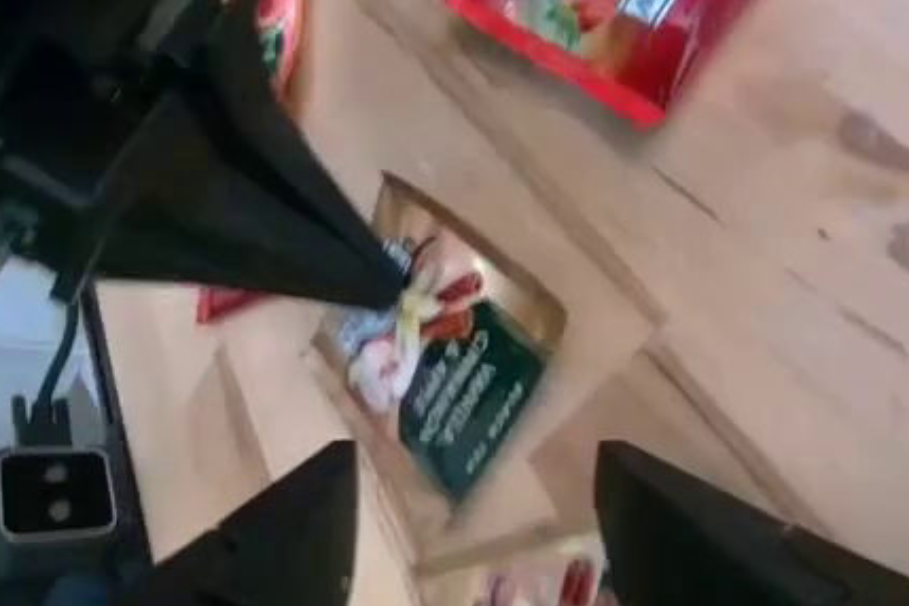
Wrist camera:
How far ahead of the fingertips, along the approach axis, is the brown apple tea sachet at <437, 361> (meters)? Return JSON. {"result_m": 0.059}
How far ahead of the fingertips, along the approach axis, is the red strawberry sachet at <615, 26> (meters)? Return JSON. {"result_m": 0.057}
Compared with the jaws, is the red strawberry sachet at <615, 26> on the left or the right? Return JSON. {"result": "right"}
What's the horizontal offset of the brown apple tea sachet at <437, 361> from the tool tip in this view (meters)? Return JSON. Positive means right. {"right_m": -0.007}
